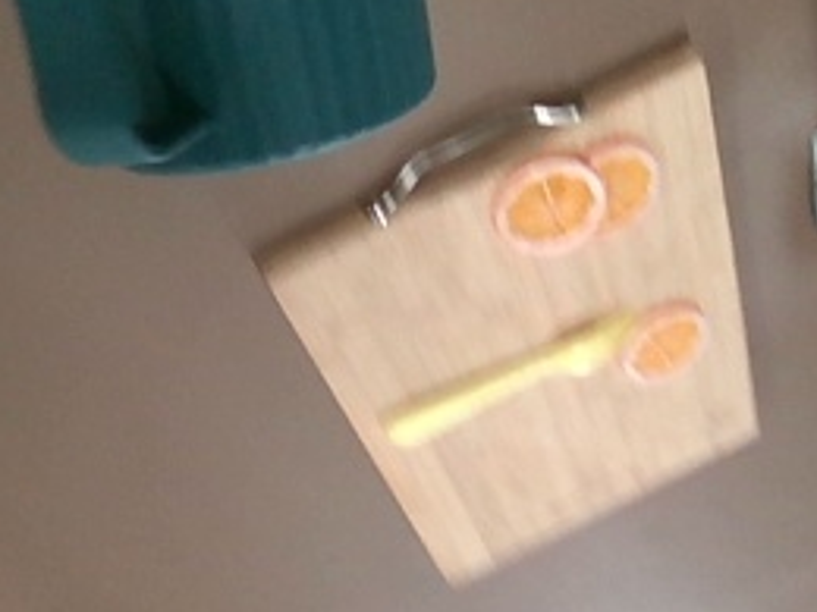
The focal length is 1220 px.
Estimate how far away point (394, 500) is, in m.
0.787
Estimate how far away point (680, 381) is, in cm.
77.4
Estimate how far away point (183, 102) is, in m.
0.238
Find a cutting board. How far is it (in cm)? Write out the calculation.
Location: (403, 309)
Endpoints: (352, 425), (727, 233)
Size in the image = sqrt((727 - 352)^2 + (425 - 233)^2) = 421 px
True size: about 23.8 cm
Distance = focal length * true size / size in the image = 1220 * 23.8 / 421 = 69.0 cm
